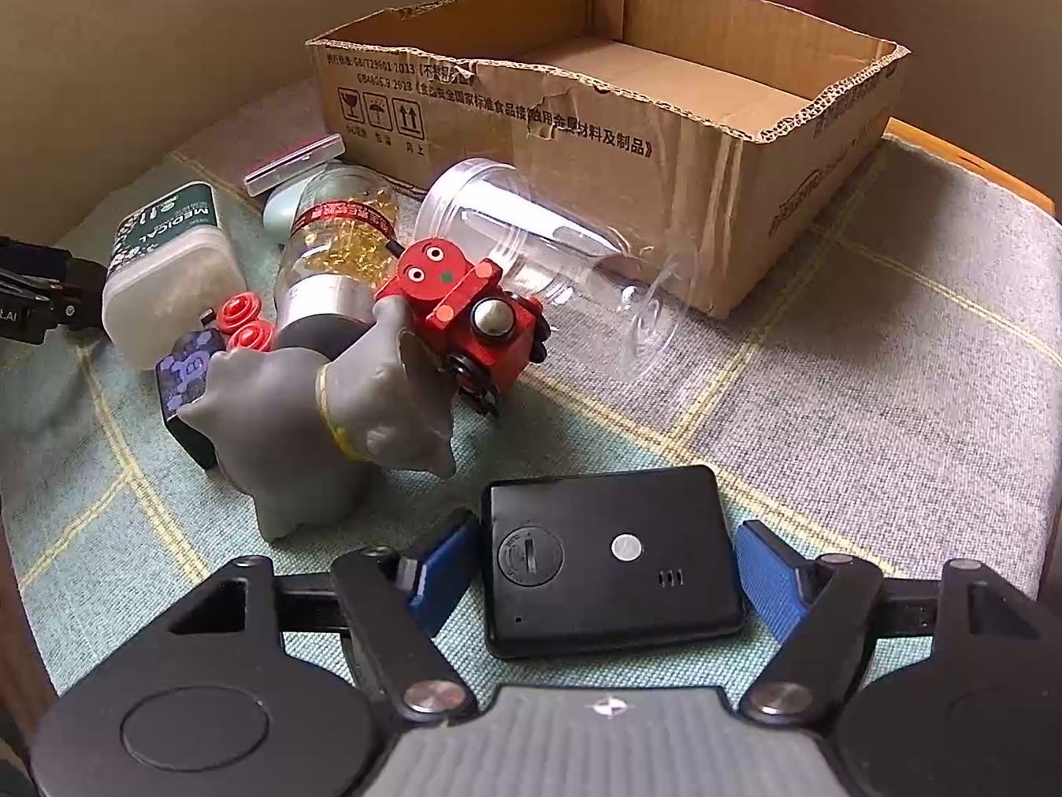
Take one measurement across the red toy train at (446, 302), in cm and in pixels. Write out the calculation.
Physical size ≈ 4.7 cm
Edge pixels: (398, 260), (523, 368)
Apparent size = √((523 − 398)² + (368 − 260)²) = 165 px
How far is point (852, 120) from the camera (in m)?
0.233
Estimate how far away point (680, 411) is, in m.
0.192
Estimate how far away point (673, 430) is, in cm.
18.7
